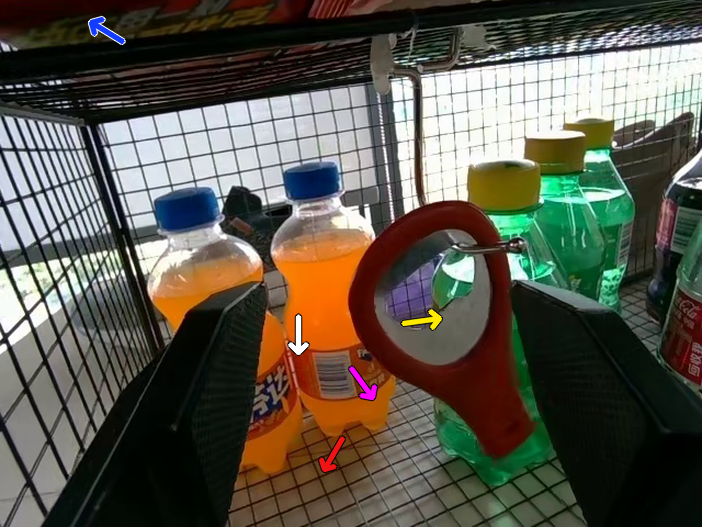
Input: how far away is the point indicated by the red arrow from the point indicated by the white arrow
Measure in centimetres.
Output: About 6.9 cm, straight-line.
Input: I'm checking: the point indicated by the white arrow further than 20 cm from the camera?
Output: yep
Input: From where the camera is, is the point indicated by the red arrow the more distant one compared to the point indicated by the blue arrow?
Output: yep
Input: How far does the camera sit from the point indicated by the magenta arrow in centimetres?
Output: Roughly 26.2 cm from the viewpoint.
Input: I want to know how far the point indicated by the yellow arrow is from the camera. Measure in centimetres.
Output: Close to 13.1 cm.
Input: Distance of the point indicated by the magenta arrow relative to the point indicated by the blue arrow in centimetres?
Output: Roughly 23.4 cm in a straight line.
